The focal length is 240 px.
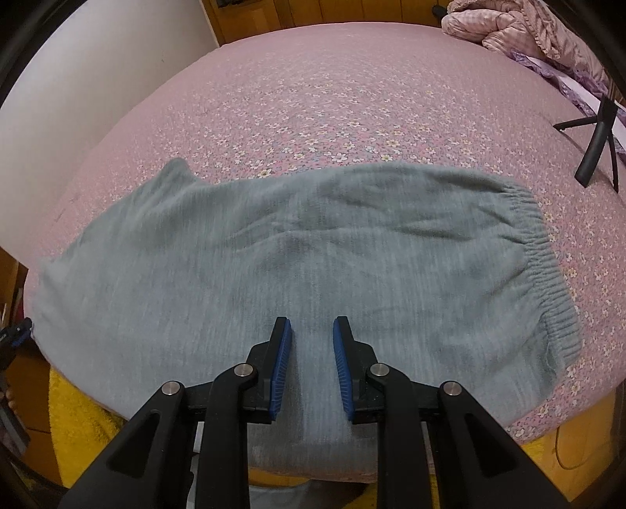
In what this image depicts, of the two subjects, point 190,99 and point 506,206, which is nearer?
point 506,206

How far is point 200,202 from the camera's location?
0.139 m

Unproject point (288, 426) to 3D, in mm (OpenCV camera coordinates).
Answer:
(-10, 70, 87)

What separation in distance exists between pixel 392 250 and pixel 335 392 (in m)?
0.071

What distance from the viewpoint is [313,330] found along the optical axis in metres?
0.104

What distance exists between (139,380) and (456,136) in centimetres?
29.5

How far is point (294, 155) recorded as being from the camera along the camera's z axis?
0.165 meters

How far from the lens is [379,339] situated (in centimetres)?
9.8

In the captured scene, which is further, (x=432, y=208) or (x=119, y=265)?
(x=119, y=265)

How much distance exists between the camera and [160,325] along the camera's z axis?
0.118 metres

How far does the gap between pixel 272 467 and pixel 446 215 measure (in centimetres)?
15.4

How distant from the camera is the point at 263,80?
0.834ft

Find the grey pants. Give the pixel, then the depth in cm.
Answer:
(297, 255), 11.8 cm

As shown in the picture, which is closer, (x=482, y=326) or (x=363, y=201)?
(x=482, y=326)

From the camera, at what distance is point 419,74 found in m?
0.227

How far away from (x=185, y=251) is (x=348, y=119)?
0.169m

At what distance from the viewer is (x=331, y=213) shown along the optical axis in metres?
0.122

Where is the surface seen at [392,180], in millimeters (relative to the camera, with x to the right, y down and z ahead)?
(45, -46, 120)
